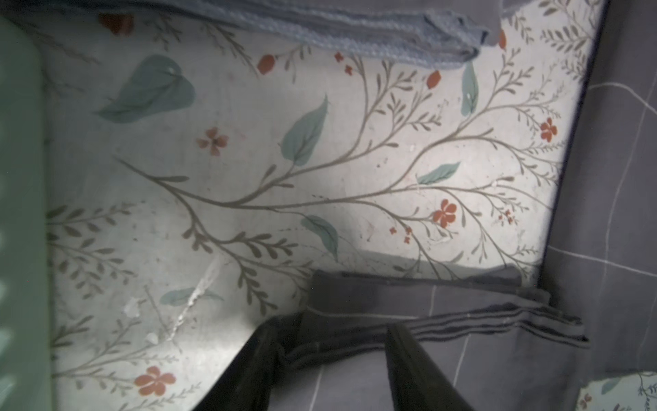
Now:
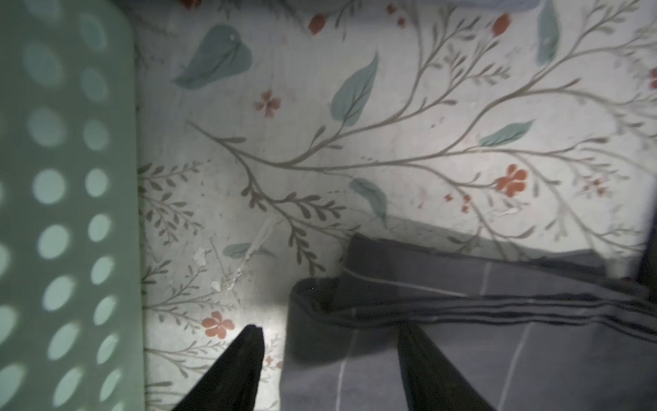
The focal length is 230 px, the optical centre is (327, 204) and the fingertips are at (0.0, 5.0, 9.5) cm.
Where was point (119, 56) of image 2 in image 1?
[20, 85]
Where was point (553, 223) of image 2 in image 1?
[477, 248]
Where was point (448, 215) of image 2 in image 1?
[393, 246]
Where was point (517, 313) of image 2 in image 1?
[458, 328]
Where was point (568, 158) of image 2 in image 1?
[486, 193]
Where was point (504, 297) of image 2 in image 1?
[448, 315]
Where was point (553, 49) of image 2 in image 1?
[473, 103]
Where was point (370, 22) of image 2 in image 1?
[320, 67]
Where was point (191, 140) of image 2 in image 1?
[120, 179]
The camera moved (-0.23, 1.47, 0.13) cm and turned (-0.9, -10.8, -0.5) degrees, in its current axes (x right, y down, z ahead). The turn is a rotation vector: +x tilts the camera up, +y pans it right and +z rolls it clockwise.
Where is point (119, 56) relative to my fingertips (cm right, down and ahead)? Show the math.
Same point in image 1: (20, 85)
Lens distortion: small
Without the rotation = (20, 85) rotated by (0.9, 10.8, 0.5) degrees = (116, 101)
Disparity in y = 101 - 56 = 45 px
Pixels from centre = 101 - 204 = -103 px
Depth = (focal length × move down - pixels from centre × move ahead) / disparity = (230 × 1.47 - (-103) × 0.13) / 45 = (338.1 - (-13.39)) / 45 = 351.49 / 45 = 7.8 cm
Right of the camera ≈ -7.1 cm
Down from the camera ≈ -4.7 cm
From the fingertips = (right, down, depth) - fingertips = (-7.1, -4.7, 7.8) - (0.0, 5.0, 9.5) = (-7.1, -9.7, -1.7) cm
Between the fingers? no
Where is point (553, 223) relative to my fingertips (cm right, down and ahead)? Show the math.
Same point in image 1: (477, 248)
Lens distortion: small, but non-square pixels can throw off triangulation
Estimated depth ≈ 12.1 cm
Right of the camera = (x - centre x) × depth / focal length = (553 - 327) × 12.1 / 230 = 11.9 cm
Down from the camera = (y - centre y) × depth / focal length = (223 - 204) × 12.1 / 230 = 1.0 cm
From the fingertips = (right, down, depth) - fingertips = (11.9, 1.0, 12.1) - (0.0, 5.0, 9.5) = (11.9, -4.0, 2.6) cm
Between the fingers? no
